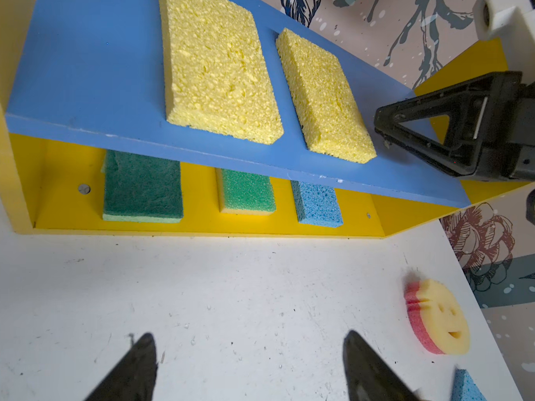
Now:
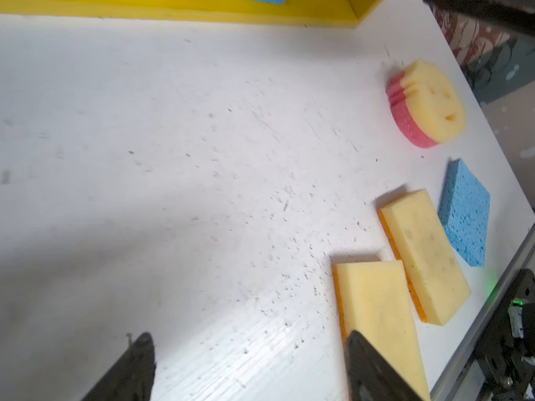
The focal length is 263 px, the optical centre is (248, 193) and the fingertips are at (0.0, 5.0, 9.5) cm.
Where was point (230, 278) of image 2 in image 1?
out of view
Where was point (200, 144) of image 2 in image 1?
[273, 339]
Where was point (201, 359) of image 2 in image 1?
out of view
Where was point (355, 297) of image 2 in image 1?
out of view
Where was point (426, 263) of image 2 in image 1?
out of view
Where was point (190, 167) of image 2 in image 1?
[265, 358]
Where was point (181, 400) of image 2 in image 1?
out of view
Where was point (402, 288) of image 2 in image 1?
out of view
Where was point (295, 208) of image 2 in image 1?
out of view
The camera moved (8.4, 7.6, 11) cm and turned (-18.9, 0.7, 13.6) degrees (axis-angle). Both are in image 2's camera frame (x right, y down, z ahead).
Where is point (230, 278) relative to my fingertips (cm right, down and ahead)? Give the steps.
Match in image 1: out of view, so can't triangulate
Depth by eye ≈ 19.1 cm
Right of the camera ≈ -1.3 cm
Down from the camera ≈ 5.8 cm
Offset = (right, down, depth) - fingertips = (-1.3, 5.8, 19.1) - (0.0, 5.0, 9.5) = (-1.3, 0.8, 9.6) cm
Between the fingers? no
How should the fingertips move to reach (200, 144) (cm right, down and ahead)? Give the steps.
Match in image 1: (273, 339)
Lens distortion: small
With the camera's turn undone = (273, 339) rotated by (18.9, -0.7, -13.6) degrees = (288, 232)
Shift in x = 288 - 200 = 88 px
Pixels from centre = 288 - 248 = 40 px
Depth = (focal length · move right - pixels from centre · move ahead) / shift = (263 · 8.4 - 40 · 11) / 88 = (2209.2 - 440) / 88 = 1769.2 / 88 = 20.1 cm
Right of the camera ≈ -3.7 cm
Down from the camera ≈ -3.5 cm
Offset = (right, down, depth) - fingertips = (-3.7, -3.5, 20.1) - (0.0, 5.0, 9.5) = (-3.7, -8.5, 10.6) cm
Between the fingers? no
